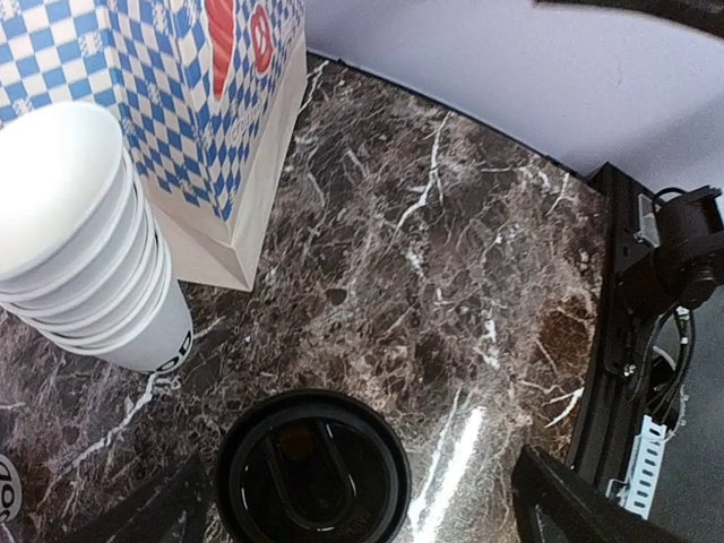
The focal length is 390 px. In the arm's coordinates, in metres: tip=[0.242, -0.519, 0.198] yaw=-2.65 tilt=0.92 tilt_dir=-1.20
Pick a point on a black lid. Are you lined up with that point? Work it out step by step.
Black lid: at (310, 470)
Where the gripper would land if lowered vertically: (339, 473)
Offset right in the picture ≈ -0.012 m
Offset up in the picture ≈ 0.002 m
Picture right, in the arm's axes = (cos(yaw), sin(yaw)) = (cos(-2.65), sin(-2.65)) = (-0.882, -0.472)
Picture up, in the arm's axes = (-sin(yaw), cos(yaw)) = (0.472, -0.882)
Move = offset right · picture right + offset up · picture up = -0.012 · (-0.882, -0.472) + 0.002 · (0.472, -0.882) = (0.012, 0.004) m
New position = tip + move = (0.242, -0.519) + (0.012, 0.004) = (0.254, -0.515) m
Distance to move = √(0.012² + 0.004²) = 0.013 m
Lined up (within 0.02 m)? 0.013 < 0.02, so yes
